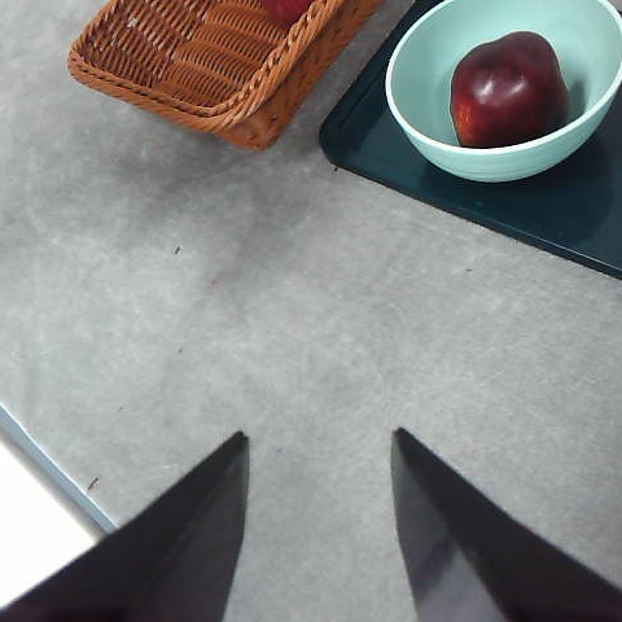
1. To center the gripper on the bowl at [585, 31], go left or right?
Right.
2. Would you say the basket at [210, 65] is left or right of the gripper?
Left.
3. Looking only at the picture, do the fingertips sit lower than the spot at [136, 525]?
No.
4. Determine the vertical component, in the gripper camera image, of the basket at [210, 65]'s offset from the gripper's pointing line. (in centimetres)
8.4 centimetres up.
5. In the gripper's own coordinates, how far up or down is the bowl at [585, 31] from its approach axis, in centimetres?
9.7 centimetres up.
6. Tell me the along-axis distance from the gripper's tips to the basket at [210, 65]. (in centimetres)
Approx. 40.1 centimetres.
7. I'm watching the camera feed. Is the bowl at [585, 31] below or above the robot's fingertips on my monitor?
Above.
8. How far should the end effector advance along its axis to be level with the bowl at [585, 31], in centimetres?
Approx. 24.0 centimetres.
